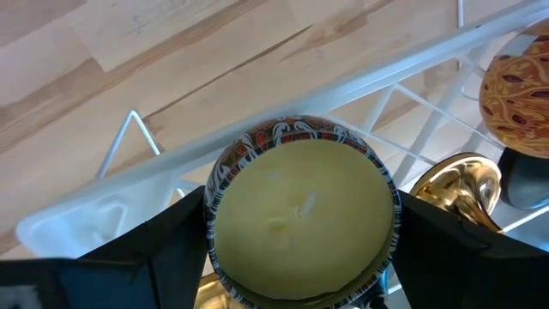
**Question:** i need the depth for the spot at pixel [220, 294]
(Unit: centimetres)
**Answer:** Roughly 13.2 centimetres.

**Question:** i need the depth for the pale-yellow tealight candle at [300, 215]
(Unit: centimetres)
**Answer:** Roughly 8.5 centimetres.

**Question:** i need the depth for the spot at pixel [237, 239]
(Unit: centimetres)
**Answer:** Roughly 8.2 centimetres.

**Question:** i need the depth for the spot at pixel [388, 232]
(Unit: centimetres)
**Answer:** Roughly 8.7 centimetres.

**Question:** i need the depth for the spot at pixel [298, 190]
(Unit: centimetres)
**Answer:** Roughly 8.2 centimetres.

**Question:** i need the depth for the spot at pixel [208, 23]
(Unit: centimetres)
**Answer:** Roughly 22.3 centimetres.

